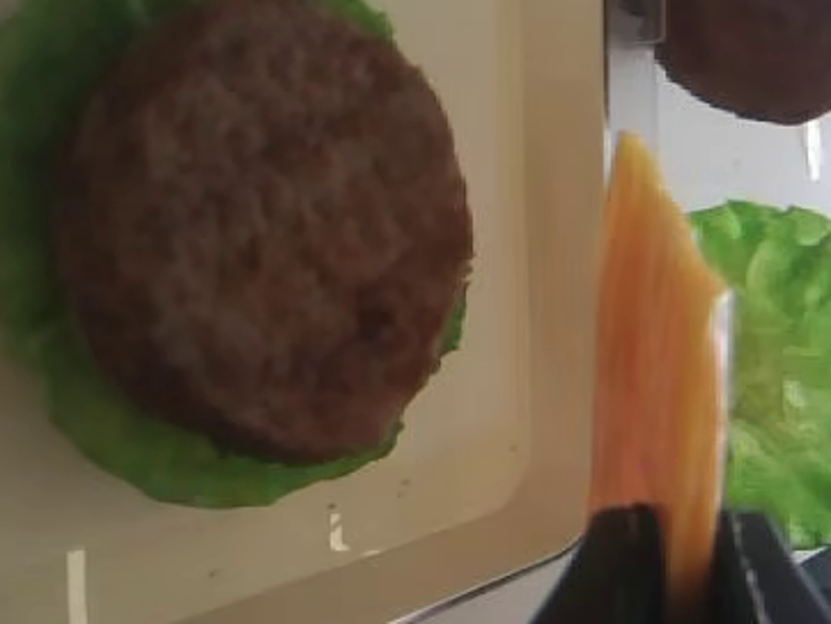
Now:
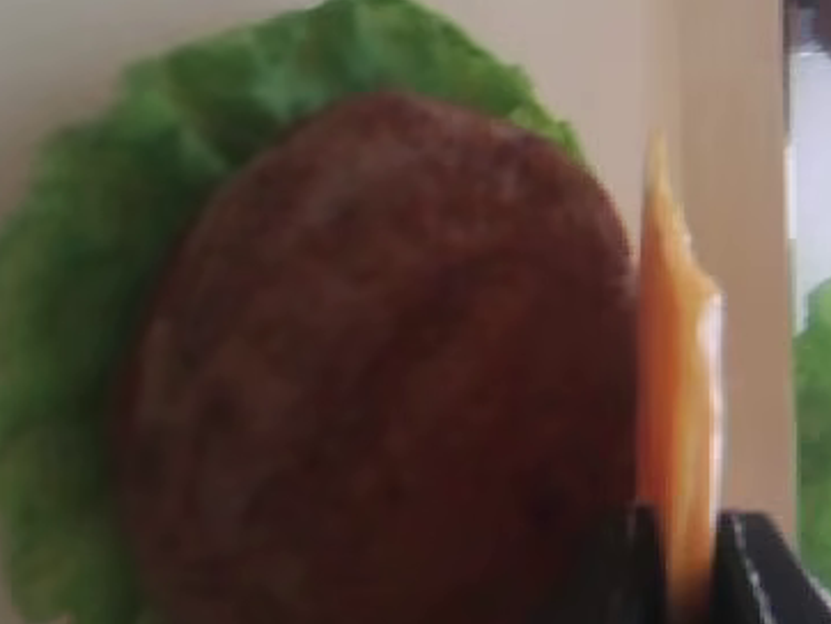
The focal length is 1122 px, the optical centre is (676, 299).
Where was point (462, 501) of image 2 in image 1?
[314, 283]
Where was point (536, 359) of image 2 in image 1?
[375, 194]
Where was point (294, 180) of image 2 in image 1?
[202, 30]
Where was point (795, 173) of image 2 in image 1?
[612, 128]
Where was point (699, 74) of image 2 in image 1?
[537, 47]
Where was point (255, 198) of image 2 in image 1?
[174, 39]
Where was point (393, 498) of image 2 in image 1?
[262, 266]
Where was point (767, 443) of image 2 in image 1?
[586, 347]
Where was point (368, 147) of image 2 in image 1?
[255, 18]
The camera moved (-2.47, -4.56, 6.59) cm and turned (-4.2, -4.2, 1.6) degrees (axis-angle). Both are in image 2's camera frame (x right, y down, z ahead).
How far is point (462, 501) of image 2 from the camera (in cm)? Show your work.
Match in image 1: (314, 283)
Lens distortion: small
With the camera's turn undone = (314, 283) rotated by (4.2, 4.2, -1.6) degrees = (400, 210)
Disparity in y = 210 - 501 = -291 px
Pixels from centre = 210 - 299 = -89 px
Depth = (focal length · move down - pixels from centre · move ahead) / disparity = (1122 · (-4.56) - (-89) · 6.59) / (-291) = (-5116.32 - (-586.51)) / (-291) = -4529.81 / (-291) = 15.6 cm
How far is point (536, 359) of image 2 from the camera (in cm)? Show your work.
Match in image 1: (375, 194)
Lens distortion: small
With the camera's turn undone = (375, 194) rotated by (4.2, 4.2, -1.6) degrees = (455, 120)
Disparity in y = 120 - 359 = -239 px
Pixels from centre = 120 - 299 = -179 px
Depth = (focal length · move down - pixels from centre · move ahead) / disparity = (1122 · (-4.56) - (-179) · 6.59) / (-239) = (-5116.32 - (-1179.61)) / (-239) = -3936.71 / (-239) = 16.5 cm
